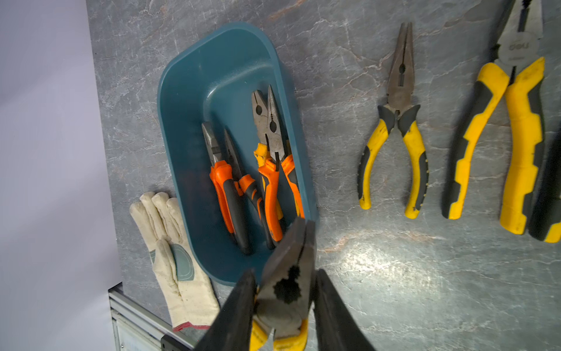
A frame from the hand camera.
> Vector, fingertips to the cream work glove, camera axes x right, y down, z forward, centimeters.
(-17.8, 13.8, 26.2)
